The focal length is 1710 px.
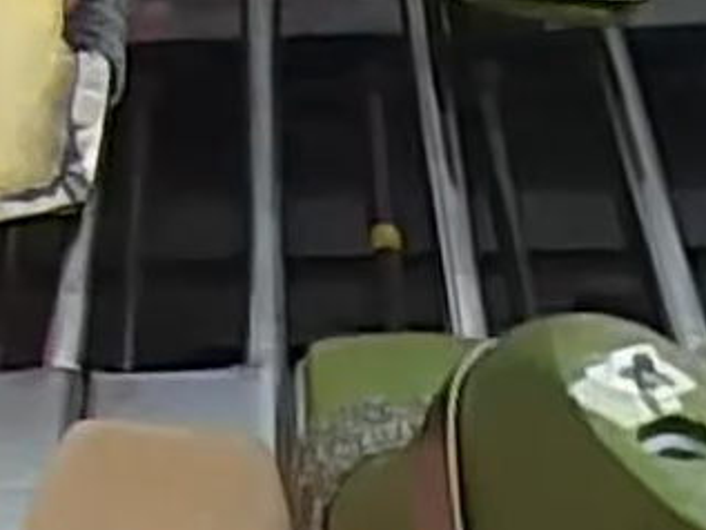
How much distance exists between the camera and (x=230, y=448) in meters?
0.493

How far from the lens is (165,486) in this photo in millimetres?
480

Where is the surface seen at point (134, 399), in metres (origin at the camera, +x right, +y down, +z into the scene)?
(-0.065, 0.041, 0.511)

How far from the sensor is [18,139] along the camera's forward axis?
553mm

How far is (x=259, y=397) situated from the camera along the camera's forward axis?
0.508m

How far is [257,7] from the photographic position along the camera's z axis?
667 mm

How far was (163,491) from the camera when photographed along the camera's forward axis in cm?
48.0

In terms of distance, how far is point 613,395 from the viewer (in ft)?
1.029

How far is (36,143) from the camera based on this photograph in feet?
1.816

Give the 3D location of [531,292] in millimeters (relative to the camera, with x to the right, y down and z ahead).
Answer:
(86, 13, 859)

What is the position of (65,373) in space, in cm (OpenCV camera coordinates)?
(-8.7, 3.3, 51.5)

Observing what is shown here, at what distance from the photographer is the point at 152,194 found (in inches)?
36.01
